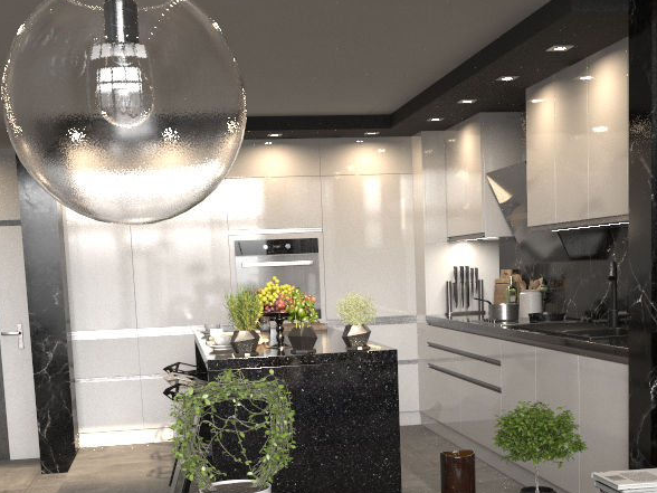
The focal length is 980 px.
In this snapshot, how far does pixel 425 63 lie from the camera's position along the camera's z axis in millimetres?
5618

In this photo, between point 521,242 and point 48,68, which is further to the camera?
point 521,242

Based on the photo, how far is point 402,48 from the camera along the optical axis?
5228mm

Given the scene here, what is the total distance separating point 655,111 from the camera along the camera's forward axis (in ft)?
13.2

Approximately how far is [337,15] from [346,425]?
1.85m

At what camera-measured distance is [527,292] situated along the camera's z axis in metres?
6.73

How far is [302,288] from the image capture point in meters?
7.74

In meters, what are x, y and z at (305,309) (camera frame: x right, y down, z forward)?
(-0.12, 0.32, 5.03)

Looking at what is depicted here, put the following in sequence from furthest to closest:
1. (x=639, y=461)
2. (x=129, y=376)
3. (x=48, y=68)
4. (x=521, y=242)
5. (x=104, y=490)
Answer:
1. (x=129, y=376)
2. (x=521, y=242)
3. (x=104, y=490)
4. (x=639, y=461)
5. (x=48, y=68)

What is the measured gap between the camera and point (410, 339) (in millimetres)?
7878

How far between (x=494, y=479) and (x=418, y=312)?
2260 millimetres

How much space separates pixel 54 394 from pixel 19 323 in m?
1.51

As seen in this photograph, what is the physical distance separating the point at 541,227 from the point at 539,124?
58 cm

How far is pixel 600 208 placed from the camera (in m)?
4.94

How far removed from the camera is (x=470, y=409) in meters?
6.50

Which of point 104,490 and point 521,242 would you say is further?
point 521,242

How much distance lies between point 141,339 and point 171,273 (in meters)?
0.56

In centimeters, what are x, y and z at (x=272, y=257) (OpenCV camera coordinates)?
(-44, 9, 771)

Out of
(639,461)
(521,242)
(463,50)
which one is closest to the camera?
(639,461)

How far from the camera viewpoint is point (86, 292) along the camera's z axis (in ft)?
24.5

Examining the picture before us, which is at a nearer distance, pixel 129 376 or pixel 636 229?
pixel 636 229

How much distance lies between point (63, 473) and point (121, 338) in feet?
3.67

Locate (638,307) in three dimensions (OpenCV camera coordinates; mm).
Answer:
(1301, 258, 4103)
